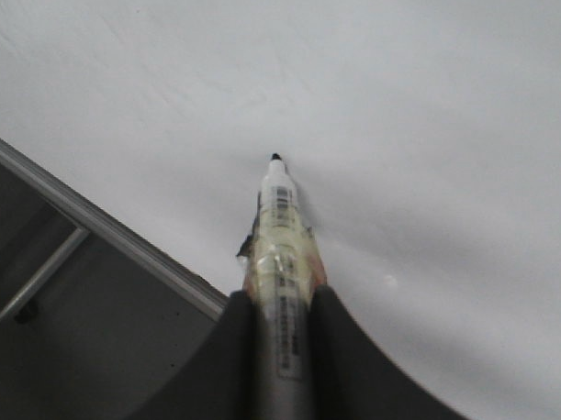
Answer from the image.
Seen from the camera, the spot at pixel (548,188) lies at a depth of 13.5 centimeters.
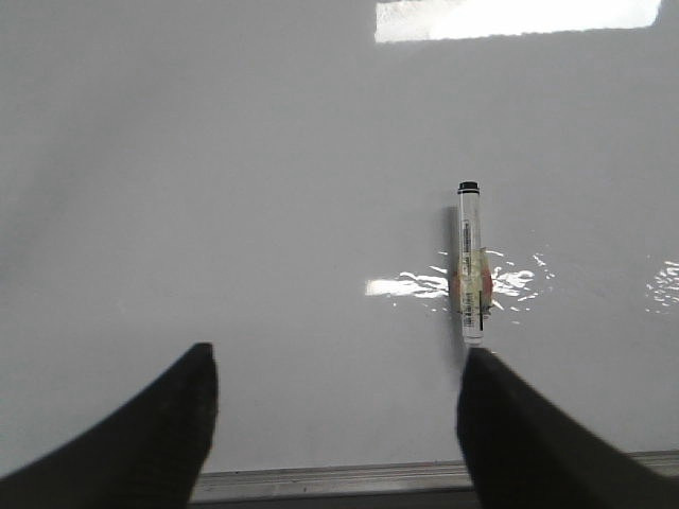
Seen from the camera, the spot at pixel (557,299) lies at a depth of 39.5 centimeters.
